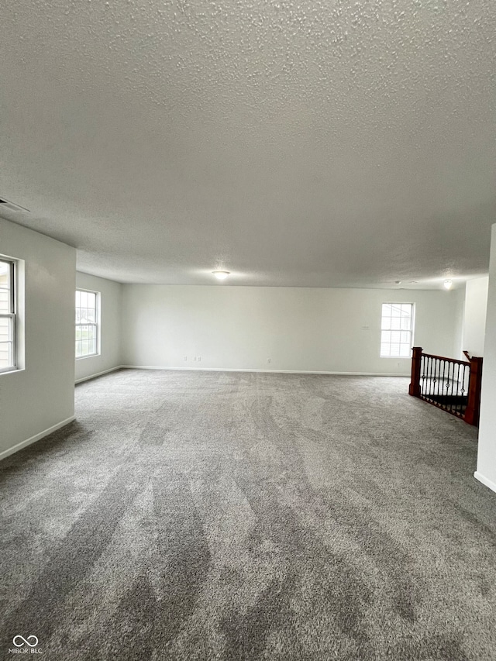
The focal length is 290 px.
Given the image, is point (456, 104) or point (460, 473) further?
point (460, 473)

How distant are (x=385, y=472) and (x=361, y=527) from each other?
960mm

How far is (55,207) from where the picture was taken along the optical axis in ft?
8.34

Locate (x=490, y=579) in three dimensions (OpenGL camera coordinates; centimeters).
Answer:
(140, -143, -168)

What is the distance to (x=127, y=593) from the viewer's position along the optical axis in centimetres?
154

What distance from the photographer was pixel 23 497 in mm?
2350

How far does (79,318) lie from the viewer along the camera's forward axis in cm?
663

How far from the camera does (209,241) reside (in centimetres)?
351

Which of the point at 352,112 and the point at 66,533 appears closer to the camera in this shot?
the point at 352,112

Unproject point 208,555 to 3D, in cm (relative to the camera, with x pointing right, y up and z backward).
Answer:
(-25, -139, -180)

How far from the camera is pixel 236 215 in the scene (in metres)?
2.59

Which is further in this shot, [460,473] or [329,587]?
[460,473]

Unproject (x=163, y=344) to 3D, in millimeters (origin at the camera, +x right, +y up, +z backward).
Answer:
(-2475, -407, -8523)

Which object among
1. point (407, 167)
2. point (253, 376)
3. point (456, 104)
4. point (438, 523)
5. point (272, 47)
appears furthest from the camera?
point (253, 376)

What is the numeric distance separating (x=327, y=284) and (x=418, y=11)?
6.97 m

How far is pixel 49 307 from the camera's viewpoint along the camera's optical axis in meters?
3.62

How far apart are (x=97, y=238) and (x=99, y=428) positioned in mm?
2460

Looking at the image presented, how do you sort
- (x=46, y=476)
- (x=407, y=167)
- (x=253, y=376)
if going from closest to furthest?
1. (x=407, y=167)
2. (x=46, y=476)
3. (x=253, y=376)

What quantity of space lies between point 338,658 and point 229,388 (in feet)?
16.9

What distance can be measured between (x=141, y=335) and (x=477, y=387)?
25.5ft

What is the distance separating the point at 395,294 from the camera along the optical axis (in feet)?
26.8

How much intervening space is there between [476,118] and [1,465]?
4342 millimetres

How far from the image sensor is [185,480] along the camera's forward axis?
2654 mm
